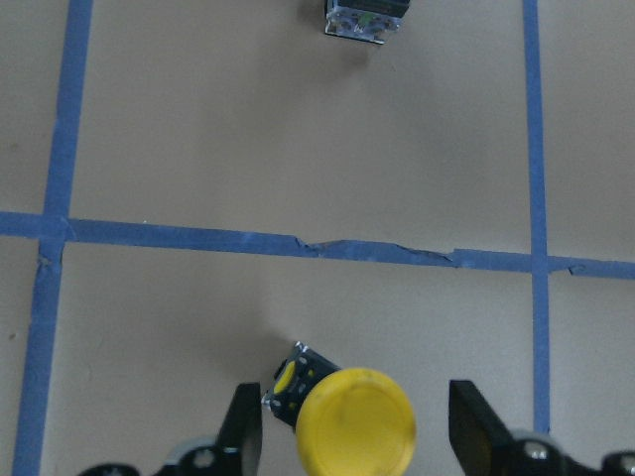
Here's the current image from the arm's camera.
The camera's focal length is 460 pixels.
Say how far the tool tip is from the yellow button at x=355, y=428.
21 mm.

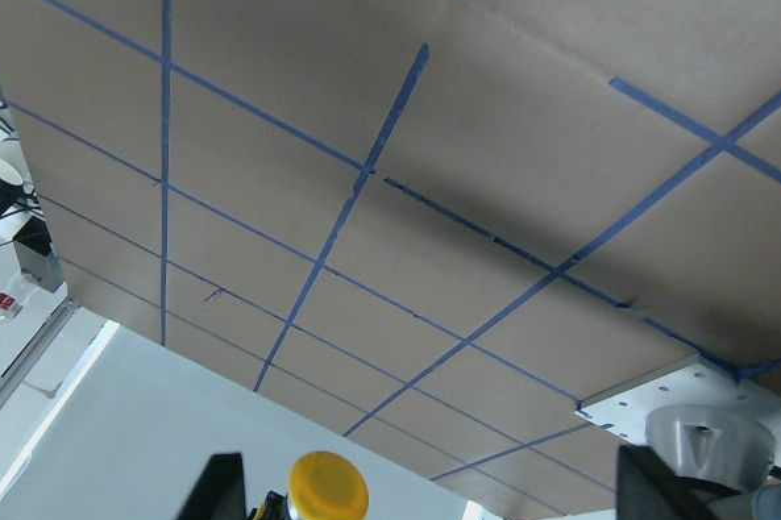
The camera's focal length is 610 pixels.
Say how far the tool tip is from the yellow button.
213 mm.

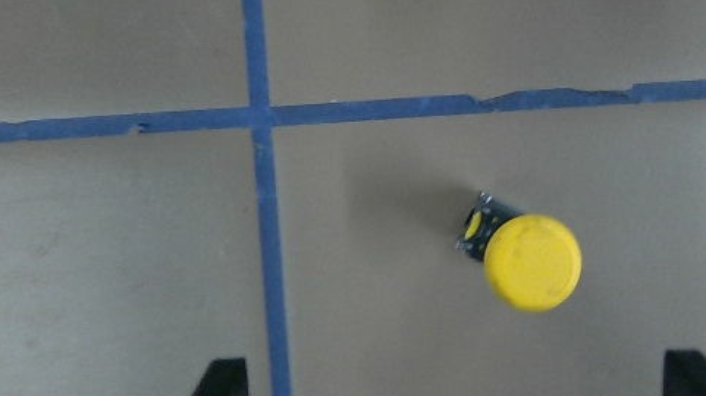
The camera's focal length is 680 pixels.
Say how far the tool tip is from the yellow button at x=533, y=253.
114 mm.

